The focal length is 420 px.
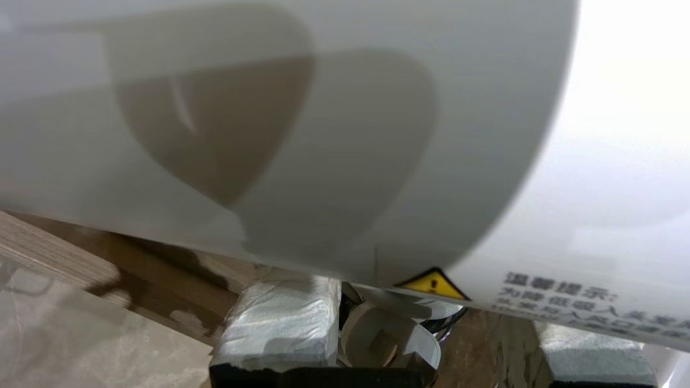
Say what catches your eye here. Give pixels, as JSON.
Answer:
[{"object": "white barrel", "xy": [265, 119]}, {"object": "yellow warning label", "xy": [434, 284]}]

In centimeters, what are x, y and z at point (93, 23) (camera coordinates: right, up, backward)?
(-3.1, 2.1, -5.4)

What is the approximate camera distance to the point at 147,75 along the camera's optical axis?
0.055 metres

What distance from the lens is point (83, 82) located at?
0.188 feet

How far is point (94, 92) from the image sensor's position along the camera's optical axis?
0.189 ft

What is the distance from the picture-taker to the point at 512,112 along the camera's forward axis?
48 millimetres

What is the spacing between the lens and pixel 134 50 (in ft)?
0.178

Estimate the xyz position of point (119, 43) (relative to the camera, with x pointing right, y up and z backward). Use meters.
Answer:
(-0.028, 0.019, -0.054)

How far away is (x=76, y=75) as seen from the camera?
0.057 meters

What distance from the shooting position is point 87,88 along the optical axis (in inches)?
2.27

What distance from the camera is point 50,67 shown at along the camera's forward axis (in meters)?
0.057
